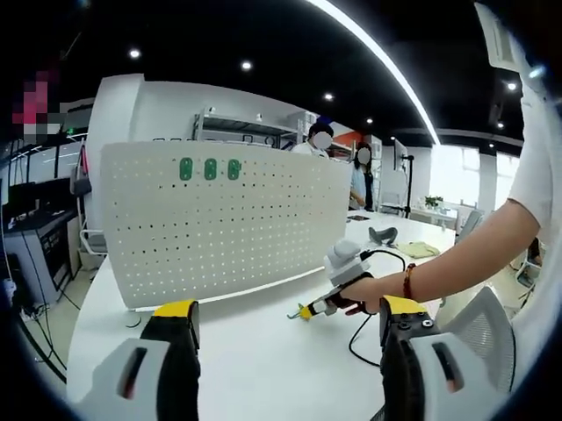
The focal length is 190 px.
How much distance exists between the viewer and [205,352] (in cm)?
24.6

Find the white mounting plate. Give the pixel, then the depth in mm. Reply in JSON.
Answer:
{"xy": [220, 224], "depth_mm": 390}

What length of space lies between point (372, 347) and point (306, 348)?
13.4 centimetres

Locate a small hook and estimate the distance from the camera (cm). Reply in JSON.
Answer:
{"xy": [297, 315], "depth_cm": 38.6}

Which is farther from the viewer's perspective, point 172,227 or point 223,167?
point 223,167

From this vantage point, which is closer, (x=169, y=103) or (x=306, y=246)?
(x=306, y=246)

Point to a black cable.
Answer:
(359,328)

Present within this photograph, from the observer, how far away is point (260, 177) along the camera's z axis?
42.5 cm

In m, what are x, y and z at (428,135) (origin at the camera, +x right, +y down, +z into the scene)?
(4.318, -2.391, 3.993)

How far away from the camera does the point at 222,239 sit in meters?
0.40

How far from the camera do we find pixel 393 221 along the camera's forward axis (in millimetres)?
1561

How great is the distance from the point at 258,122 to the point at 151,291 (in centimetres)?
249.2

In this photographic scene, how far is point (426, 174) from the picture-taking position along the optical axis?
4.25m

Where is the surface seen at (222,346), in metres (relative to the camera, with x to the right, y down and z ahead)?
(-0.120, 0.249, 0.272)

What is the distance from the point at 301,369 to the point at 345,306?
0.488 feet

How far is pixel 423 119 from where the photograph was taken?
2.65 meters

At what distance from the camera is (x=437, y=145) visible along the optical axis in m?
3.84

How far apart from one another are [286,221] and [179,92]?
113.25 inches

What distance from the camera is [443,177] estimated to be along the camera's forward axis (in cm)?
385.8

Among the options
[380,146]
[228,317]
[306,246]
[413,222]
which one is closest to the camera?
[228,317]

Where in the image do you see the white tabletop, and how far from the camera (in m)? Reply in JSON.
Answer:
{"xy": [263, 368], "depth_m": 0.232}
